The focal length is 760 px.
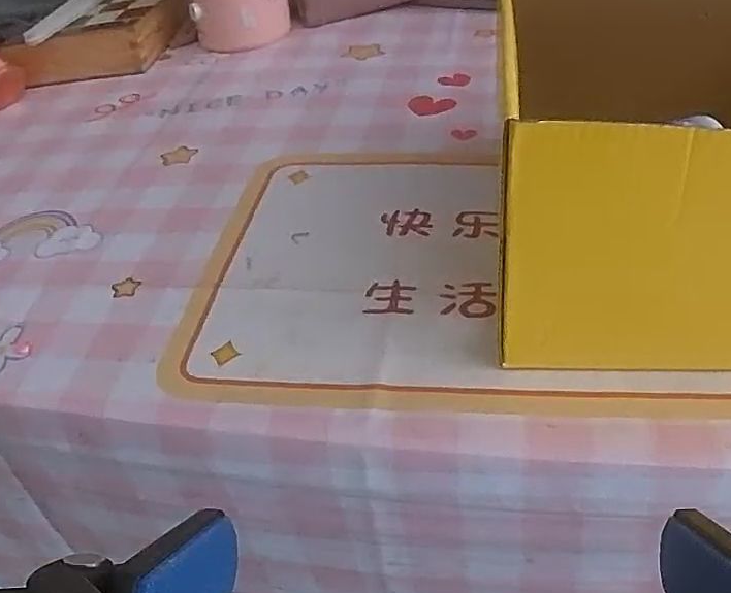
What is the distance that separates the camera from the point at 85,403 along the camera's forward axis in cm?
33.5

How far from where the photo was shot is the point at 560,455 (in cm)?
28.8

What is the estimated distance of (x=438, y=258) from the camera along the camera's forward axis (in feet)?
1.29

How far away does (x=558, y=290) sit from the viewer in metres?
0.29

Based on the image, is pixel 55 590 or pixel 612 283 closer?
pixel 55 590

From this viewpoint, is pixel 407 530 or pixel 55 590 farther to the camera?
pixel 407 530

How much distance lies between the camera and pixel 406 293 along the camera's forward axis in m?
0.37

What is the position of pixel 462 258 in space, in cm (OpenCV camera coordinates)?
(4.9, -2.0, 39.0)

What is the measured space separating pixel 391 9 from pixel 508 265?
49.0 cm

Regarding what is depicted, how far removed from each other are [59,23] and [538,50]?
0.44 m

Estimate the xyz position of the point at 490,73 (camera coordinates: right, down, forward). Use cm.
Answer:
(9.3, -17.1, 56.8)

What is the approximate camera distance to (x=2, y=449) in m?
0.36

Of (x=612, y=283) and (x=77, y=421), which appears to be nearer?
(x=612, y=283)

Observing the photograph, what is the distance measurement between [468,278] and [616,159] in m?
0.14

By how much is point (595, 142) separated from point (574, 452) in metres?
0.12

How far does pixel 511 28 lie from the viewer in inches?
12.90

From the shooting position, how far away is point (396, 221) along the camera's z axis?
42.0 centimetres

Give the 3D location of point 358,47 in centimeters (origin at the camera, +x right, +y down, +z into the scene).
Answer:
(-0.8, -21.1, 63.3)

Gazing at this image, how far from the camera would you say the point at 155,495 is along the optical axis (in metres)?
0.35

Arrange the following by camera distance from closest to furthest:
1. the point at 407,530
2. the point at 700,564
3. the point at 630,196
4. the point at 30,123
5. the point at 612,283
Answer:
the point at 700,564, the point at 630,196, the point at 612,283, the point at 407,530, the point at 30,123

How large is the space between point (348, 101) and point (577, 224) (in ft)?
1.02

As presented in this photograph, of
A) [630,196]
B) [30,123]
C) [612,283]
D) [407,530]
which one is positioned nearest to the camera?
[630,196]

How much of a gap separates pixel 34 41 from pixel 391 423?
509 millimetres
